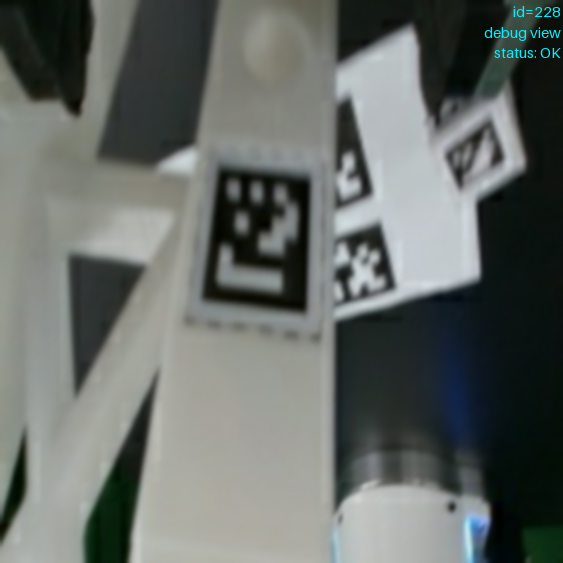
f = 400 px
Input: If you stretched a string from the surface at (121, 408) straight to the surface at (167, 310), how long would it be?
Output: 0.6 inches
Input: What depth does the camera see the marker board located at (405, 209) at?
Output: 9.2 inches
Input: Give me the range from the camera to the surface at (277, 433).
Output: 2.6 inches
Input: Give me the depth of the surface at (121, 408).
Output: 3.2 inches
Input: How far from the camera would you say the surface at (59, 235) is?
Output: 3.7 inches
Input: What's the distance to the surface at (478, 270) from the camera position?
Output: 10.2 inches
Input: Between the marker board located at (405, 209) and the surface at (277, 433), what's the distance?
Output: 7.4 inches
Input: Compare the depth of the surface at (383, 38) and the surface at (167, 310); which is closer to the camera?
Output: the surface at (167, 310)
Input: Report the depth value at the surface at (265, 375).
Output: 2.8 inches
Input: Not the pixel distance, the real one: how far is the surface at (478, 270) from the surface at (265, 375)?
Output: 9.1 inches
